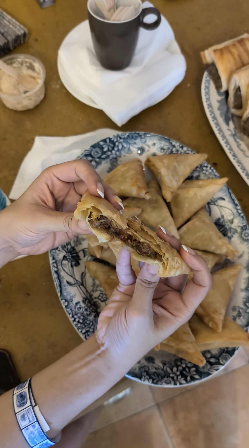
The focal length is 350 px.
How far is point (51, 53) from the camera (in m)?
0.484
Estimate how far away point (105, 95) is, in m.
0.435
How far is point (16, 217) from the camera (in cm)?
30.5
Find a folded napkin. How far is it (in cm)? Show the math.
Pixel: (53, 156)
Edge pixels: (0, 208), (112, 129)
Size in pixels = √((112 - 0)² + (208 - 129)²) = 137 px
Actual size ≈ 16.6 cm
Distance = focal length × actual size / size in pixels = 350 × 16.6 / 137 = 42.4 cm
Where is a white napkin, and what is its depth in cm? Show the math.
Pixel: (130, 80)
Edge pixels: (66, 71), (185, 71)
Size in pixels = 185 - 66 = 119 px
Actual size ≈ 15.0 cm
Distance = focal length × actual size / size in pixels = 350 × 15.0 / 119 = 44.1 cm
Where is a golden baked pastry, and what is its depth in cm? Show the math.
Pixel: (129, 236)
Edge pixels: (78, 203), (188, 273)
Size in pixels = √((188 - 78)² + (273 - 203)²) = 130 px
Actual size ≈ 9.9 cm
Distance = focal length × actual size / size in pixels = 350 × 9.9 / 130 = 26.7 cm
